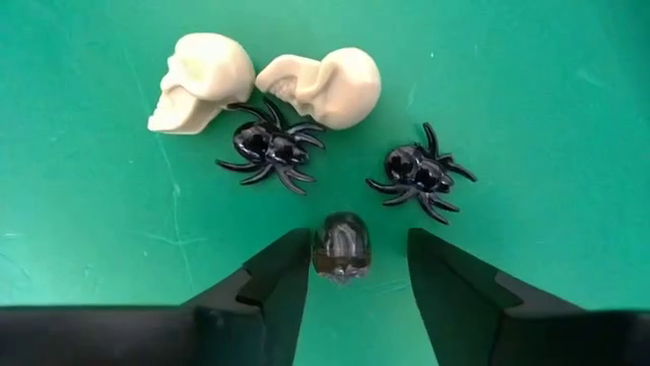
which way from the gripper is the black spider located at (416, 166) in the image, left or right?
right
The cream skull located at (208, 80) is fixed in place; which horizontal direction should the black spider be shifted to reach it?
left
Picture-wise, does getting the black spider to the cream skull require moving it down or up?
up
